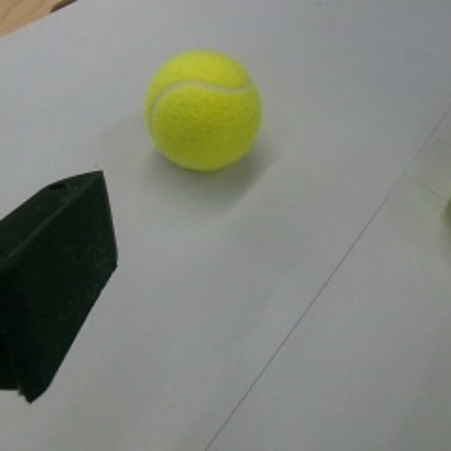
true width of the tennis ball at (202, 96):
6.2cm
the tennis ball at (202, 96) depth from viewpoint:
20.5cm
